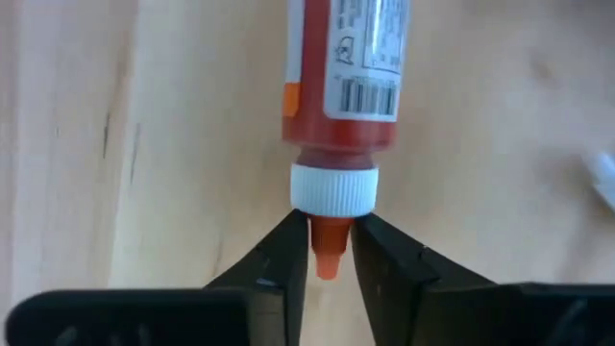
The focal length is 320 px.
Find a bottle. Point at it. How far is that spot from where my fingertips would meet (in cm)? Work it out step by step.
Where the fingertips would meet: at (336, 225), depth ≈ 10.9 cm
Bottle: at (347, 33), depth ≈ 8.0 cm
Forward = object depth - fingertip depth = 8.0 - 10.9 = -2.9 cm
Right of the fingertips ≈ 0.0 cm
Down from the fingertips ≈ -5.4 cm
Total distance = sqrt(forward^2 + right^2 + down^2) = sqrt((-2.9)^2 + 0.0^2 + (-5.4)^2) = 6.1 cm
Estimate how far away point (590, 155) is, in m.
0.112
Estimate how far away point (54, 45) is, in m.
0.119
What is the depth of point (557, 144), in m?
0.113
